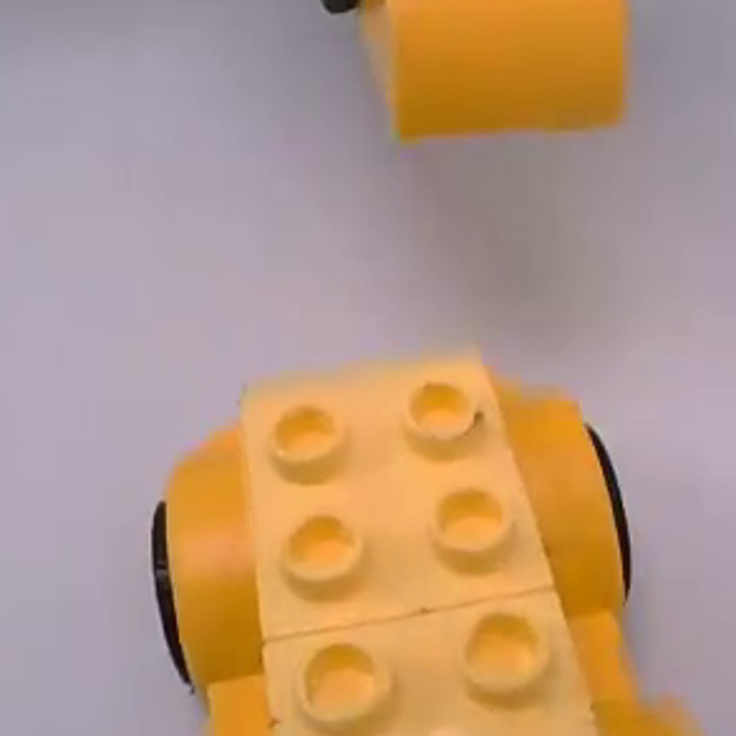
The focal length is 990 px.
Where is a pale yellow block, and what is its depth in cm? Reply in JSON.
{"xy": [384, 477], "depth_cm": 11.5}
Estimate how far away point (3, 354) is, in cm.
19.2
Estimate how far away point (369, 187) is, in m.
0.216
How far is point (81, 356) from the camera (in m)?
0.189
